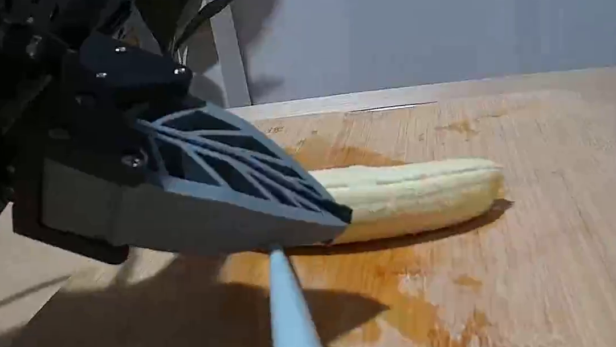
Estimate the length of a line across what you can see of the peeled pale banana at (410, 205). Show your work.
Real size ≈ 2.8 cm
Opposite edges: (405, 164), (415, 234)
Apparent size = √((415 - 405)² + (234 - 164)²) = 71 px
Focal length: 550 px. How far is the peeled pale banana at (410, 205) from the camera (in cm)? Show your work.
Distance = focal length · real size / apparent size = 550 · 2.8 / 71 = 21.7 cm
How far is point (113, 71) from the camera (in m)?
0.15
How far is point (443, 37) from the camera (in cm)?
153.0
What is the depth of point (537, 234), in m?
0.21
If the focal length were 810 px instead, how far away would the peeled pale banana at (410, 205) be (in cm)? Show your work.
Distance = focal length · real size / apparent size = 810 · 2.8 / 71 = 31.9 cm
